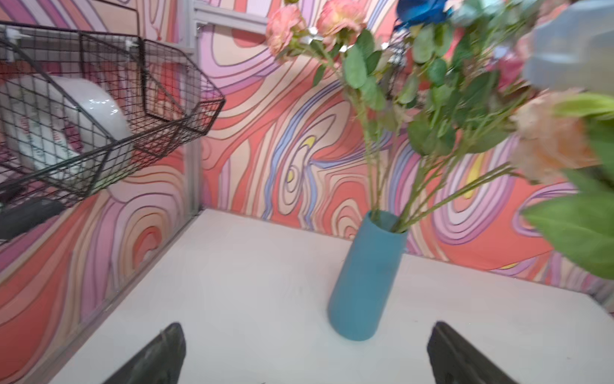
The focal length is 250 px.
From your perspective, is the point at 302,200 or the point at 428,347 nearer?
the point at 428,347

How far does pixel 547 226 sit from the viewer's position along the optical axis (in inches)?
4.45

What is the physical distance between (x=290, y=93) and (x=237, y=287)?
435 mm

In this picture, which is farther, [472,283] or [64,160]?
[472,283]

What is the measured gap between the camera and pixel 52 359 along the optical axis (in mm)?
358

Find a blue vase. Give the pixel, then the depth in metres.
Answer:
[369,278], 0.393 metres

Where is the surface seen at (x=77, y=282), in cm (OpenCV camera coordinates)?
(-38.1, 14.0, 40.9)

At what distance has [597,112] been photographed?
3.81 inches

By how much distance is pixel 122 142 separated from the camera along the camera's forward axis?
22.9 cm

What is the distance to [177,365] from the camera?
3.56 inches

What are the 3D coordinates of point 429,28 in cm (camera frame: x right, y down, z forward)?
(15.2, -19.0, 31.3)

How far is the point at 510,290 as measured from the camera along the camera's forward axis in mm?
648

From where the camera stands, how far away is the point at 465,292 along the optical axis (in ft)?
2.005

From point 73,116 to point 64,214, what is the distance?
0.244m

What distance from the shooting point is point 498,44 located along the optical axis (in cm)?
33.1

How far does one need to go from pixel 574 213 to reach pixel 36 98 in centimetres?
36.7

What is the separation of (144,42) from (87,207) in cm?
26.8

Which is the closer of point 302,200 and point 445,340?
point 445,340
